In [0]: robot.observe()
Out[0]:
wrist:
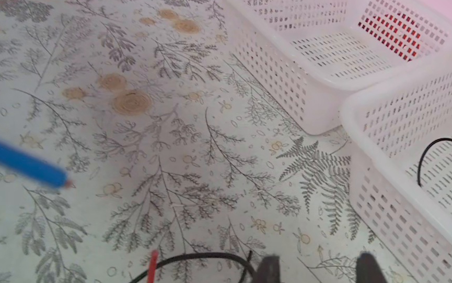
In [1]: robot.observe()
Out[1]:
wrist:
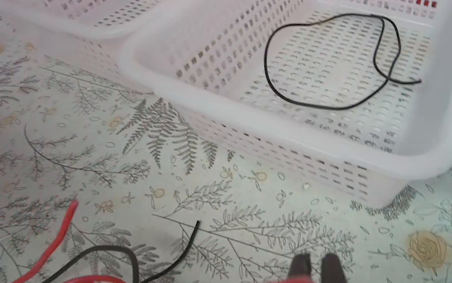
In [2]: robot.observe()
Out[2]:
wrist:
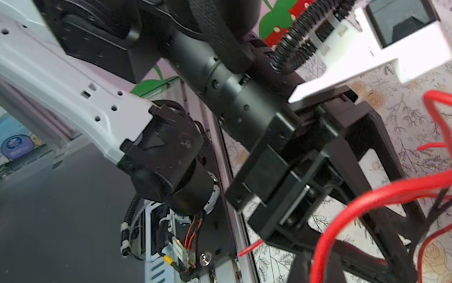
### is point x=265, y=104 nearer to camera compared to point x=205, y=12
No

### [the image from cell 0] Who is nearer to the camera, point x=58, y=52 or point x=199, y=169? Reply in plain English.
The nearer one is point x=199, y=169.

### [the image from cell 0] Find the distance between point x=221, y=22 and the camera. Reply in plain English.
About 57.5 cm.

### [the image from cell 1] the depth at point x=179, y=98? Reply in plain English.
The camera is 25.4 cm from point x=179, y=98.

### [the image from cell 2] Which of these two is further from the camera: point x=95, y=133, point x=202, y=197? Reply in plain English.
Point x=202, y=197, it's more distant.

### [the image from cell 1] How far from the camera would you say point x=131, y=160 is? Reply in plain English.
Somewhere near 37.2 cm.

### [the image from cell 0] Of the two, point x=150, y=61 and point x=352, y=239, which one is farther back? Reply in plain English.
Point x=150, y=61 sits farther back.

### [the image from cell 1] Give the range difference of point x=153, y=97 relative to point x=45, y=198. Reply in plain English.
Around 6.4 cm deeper.

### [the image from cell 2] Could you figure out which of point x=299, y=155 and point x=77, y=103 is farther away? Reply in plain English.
Point x=77, y=103 is deeper.

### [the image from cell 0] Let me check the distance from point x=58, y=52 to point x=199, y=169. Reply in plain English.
Straight line: 22.9 cm.

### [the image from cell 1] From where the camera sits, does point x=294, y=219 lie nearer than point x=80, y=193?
Yes

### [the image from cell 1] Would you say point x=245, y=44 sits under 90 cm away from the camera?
Yes

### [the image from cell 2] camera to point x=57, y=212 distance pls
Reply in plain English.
Approximately 67.7 cm.

